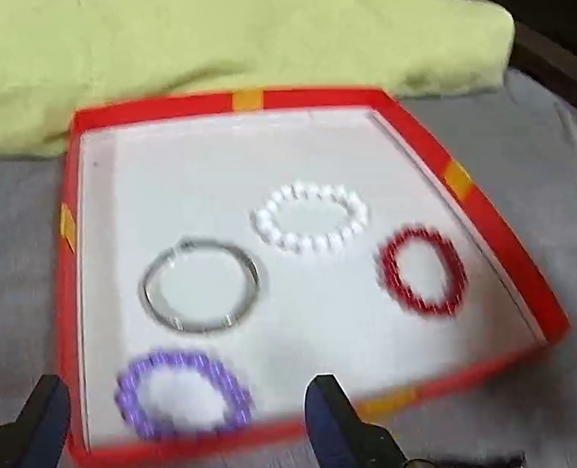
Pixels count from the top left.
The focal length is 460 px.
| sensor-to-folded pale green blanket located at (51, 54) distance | 0.294 m. |
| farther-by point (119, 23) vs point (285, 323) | 0.093 m. |
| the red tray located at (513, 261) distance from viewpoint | 0.269 m. |
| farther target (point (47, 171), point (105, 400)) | Point (47, 171). |
